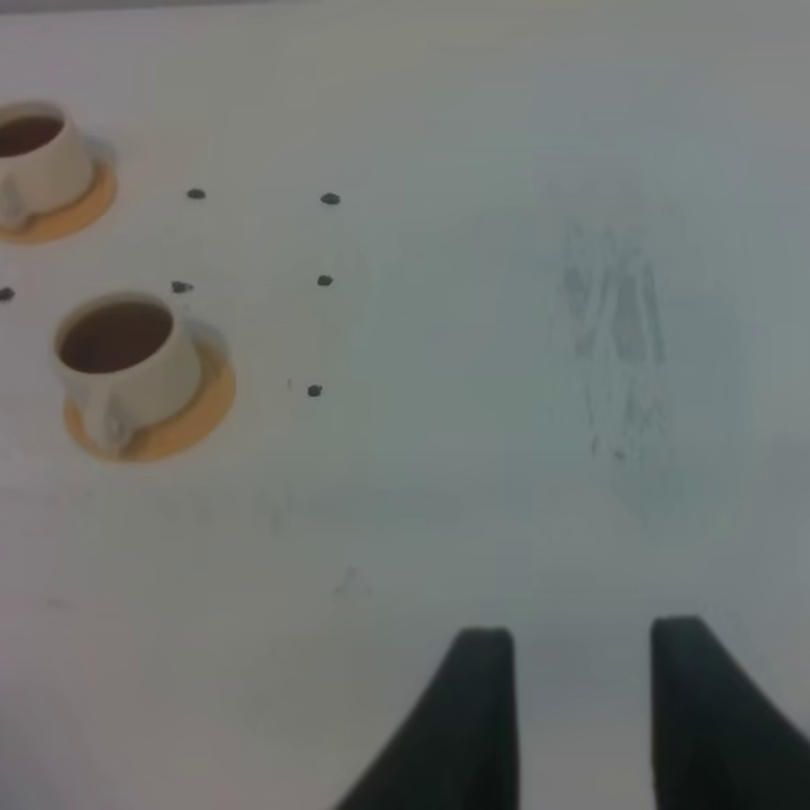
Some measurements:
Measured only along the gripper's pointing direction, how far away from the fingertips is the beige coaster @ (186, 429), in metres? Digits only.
0.311

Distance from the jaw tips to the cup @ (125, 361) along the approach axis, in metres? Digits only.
0.320

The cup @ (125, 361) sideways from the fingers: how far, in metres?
left 0.179

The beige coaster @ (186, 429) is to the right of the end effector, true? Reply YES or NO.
NO

